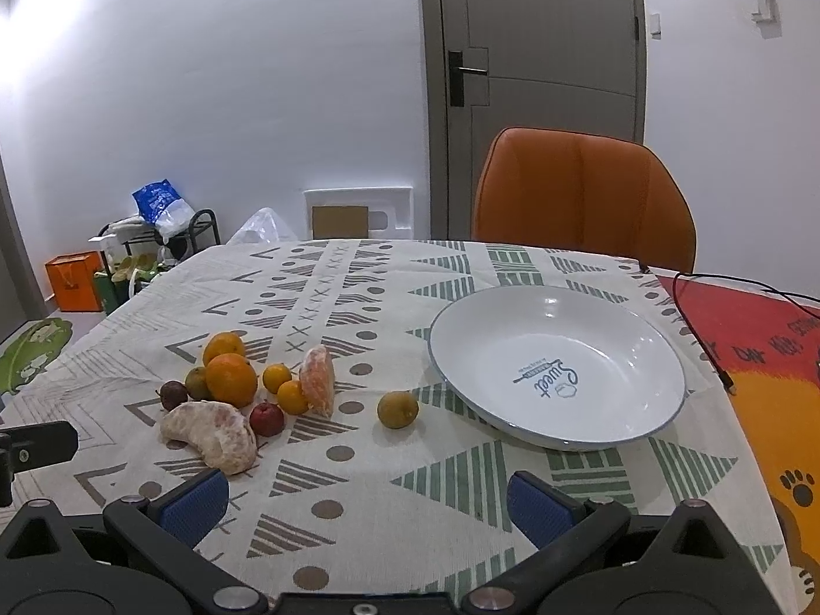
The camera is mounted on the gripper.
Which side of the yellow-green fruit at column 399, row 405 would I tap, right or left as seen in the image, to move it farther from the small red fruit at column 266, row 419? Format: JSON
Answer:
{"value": "left"}
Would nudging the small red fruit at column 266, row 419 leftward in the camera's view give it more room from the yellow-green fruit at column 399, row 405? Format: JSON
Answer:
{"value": "yes"}
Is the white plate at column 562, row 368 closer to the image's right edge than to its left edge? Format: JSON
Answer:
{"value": "yes"}
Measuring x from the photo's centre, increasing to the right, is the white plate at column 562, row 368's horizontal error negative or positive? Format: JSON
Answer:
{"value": "positive"}
